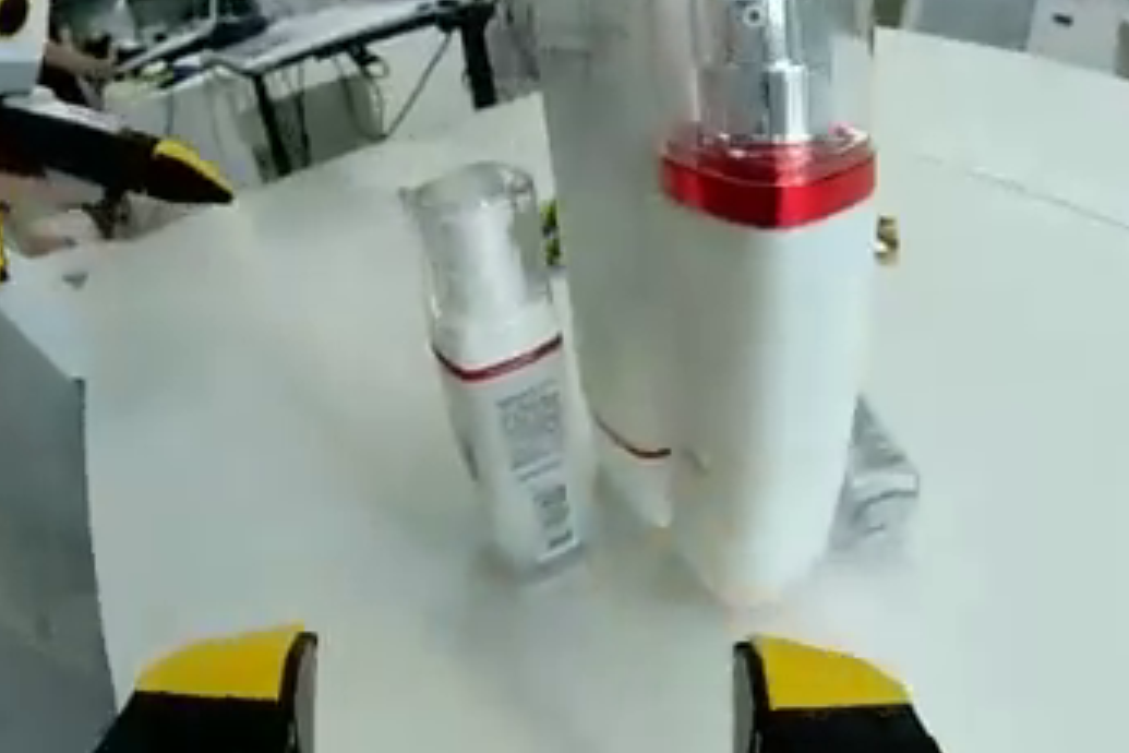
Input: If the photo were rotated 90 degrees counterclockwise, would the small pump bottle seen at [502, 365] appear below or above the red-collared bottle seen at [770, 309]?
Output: below
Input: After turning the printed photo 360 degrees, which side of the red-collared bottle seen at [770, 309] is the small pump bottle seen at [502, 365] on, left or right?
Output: left
